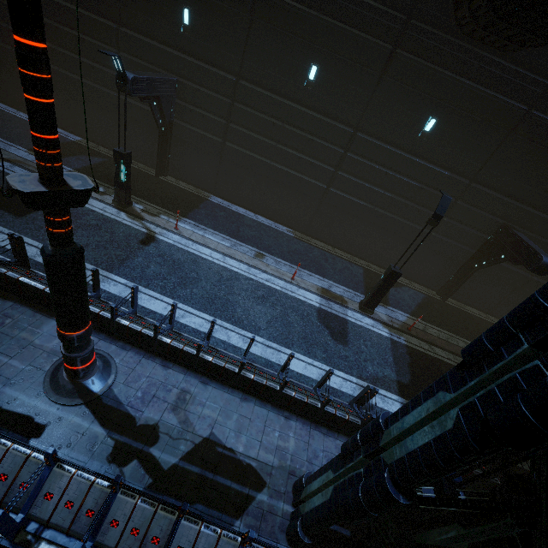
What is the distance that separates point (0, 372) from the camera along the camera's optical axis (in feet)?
20.2

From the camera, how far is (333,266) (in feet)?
48.0

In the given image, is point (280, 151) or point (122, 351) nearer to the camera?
point (122, 351)

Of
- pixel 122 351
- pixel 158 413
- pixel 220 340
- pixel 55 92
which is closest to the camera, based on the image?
pixel 158 413

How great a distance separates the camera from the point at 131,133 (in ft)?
50.6

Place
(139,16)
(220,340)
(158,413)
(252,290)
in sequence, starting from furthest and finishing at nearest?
(139,16), (252,290), (220,340), (158,413)

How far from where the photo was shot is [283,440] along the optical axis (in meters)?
7.10

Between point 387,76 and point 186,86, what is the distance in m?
9.28

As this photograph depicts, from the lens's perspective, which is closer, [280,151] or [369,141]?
[369,141]

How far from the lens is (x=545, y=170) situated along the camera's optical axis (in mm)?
12180

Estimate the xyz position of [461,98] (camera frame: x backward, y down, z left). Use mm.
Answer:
(-11320, -7234, -7730)

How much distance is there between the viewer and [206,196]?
15.8m

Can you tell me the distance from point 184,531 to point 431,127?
15.7 metres

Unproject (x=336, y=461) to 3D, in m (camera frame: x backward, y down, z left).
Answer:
(-5.03, 3.43, -1.15)

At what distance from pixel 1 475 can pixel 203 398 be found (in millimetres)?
3774

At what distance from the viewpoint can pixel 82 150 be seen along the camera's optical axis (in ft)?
49.3

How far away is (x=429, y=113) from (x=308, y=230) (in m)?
7.79

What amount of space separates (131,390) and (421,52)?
50.7 ft

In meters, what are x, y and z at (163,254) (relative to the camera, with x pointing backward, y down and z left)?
(-10.89, -0.77, 4.37)

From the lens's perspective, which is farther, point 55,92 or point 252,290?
point 55,92

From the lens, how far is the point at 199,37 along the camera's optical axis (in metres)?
12.3

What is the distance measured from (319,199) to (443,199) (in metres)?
6.45

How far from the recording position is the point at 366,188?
14070mm
